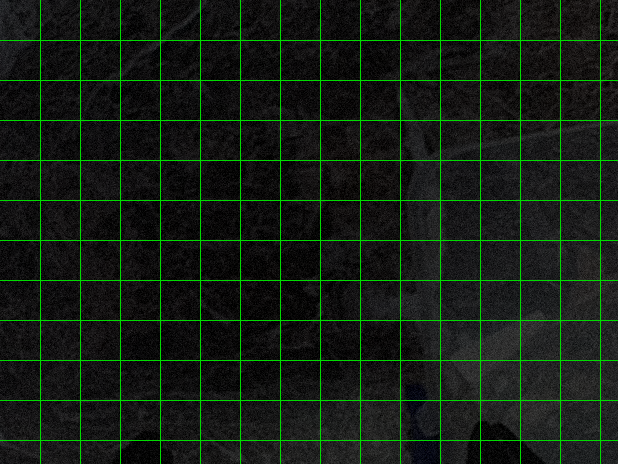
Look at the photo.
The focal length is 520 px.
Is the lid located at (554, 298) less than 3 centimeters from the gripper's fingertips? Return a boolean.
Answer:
false
